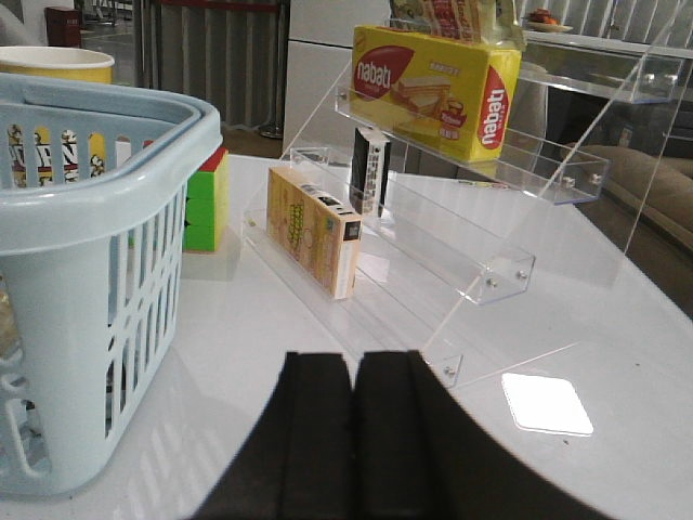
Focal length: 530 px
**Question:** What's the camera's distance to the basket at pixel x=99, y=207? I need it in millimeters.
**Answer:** 205 millimeters

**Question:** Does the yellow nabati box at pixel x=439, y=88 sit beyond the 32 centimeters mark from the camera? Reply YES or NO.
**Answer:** YES

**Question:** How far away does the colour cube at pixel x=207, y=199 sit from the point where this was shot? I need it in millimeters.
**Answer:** 540 millimeters

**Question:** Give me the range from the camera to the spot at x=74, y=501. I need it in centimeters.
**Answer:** 29.4 centimeters

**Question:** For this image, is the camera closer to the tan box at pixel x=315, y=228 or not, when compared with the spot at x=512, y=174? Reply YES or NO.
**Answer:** NO

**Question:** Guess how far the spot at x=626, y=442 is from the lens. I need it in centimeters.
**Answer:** 38.1 centimeters

